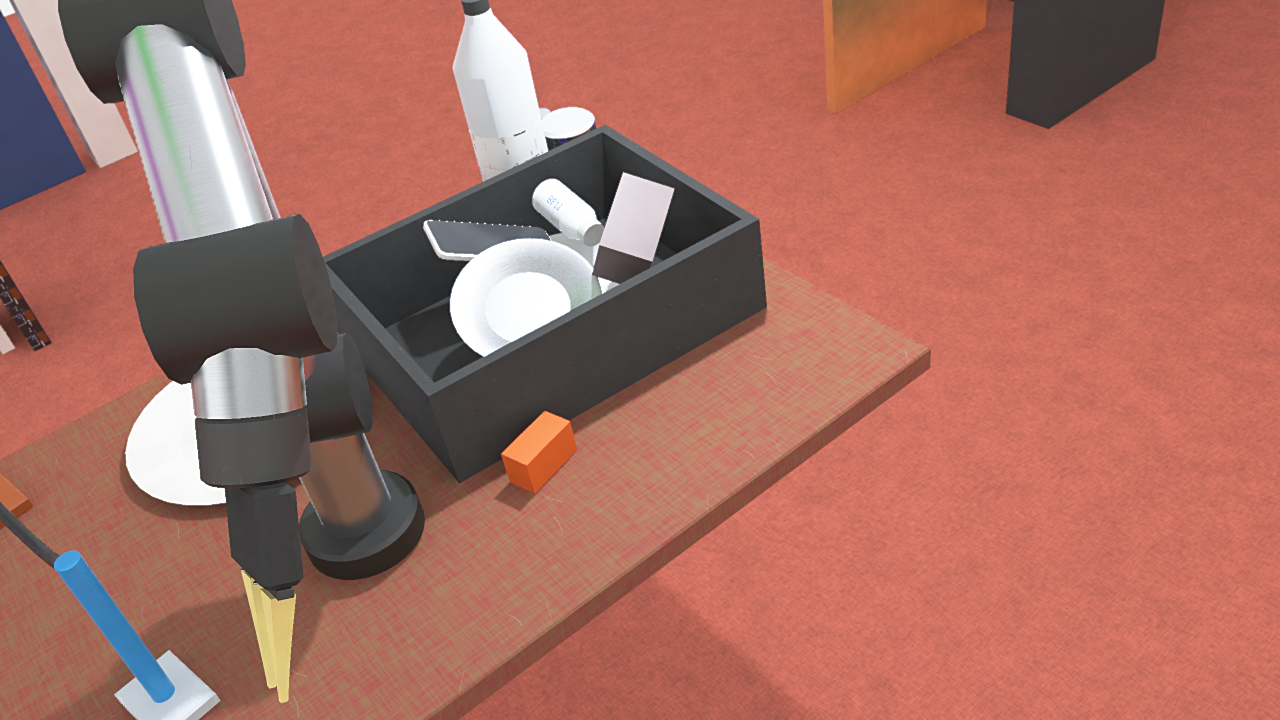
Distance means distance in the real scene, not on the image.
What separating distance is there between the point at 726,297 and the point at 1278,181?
80.37 inches

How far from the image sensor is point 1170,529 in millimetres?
1971

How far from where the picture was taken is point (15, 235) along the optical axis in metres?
3.335

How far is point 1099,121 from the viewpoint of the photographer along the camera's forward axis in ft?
9.769

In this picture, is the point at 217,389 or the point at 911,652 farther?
the point at 911,652

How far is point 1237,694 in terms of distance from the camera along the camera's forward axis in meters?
1.725

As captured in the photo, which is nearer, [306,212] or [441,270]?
[441,270]

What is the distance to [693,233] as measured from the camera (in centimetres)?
132.2

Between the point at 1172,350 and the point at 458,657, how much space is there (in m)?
1.827

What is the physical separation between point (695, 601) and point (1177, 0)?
2.567m

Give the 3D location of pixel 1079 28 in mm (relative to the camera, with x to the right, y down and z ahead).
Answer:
(1102, -831, 2853)

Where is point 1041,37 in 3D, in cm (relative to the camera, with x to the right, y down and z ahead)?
(100.6, -80.8, 285.2)

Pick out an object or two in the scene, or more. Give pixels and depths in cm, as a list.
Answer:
- bottle [567, 212]: 131.4 cm

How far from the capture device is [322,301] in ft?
2.361

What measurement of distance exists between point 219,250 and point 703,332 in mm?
653

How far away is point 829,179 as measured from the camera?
2.951 m

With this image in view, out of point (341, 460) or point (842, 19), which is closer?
point (341, 460)

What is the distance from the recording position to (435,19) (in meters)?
4.102
